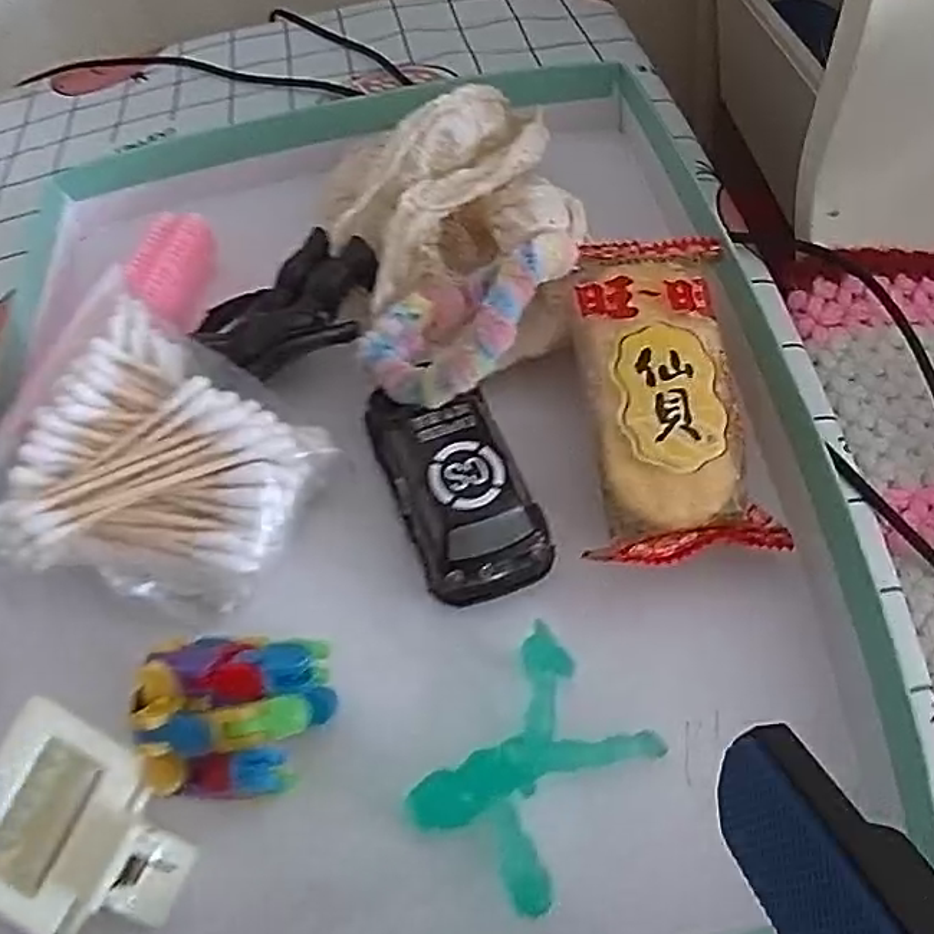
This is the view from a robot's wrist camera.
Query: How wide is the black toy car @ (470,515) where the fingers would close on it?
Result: Approx. 0.028 m
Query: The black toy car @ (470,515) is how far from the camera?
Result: Approx. 0.195 m
